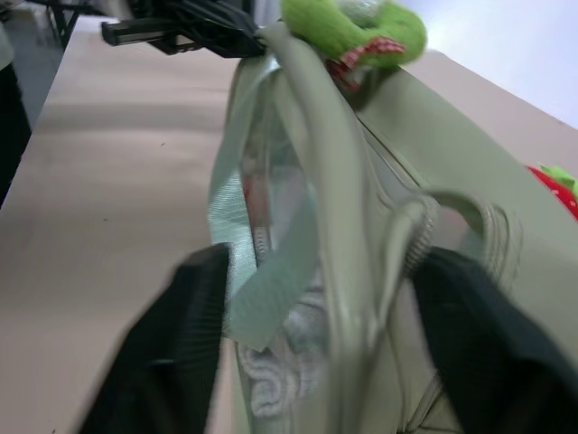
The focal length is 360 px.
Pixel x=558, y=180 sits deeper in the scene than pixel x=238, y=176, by 13.5 cm.
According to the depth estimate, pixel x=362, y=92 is 17.2 cm from the camera.
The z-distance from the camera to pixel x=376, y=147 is 14.8 cm.
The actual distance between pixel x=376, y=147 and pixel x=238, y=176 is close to 9.3 cm.
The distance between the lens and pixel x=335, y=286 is 8.1 cm.
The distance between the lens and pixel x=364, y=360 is 7.7 cm.
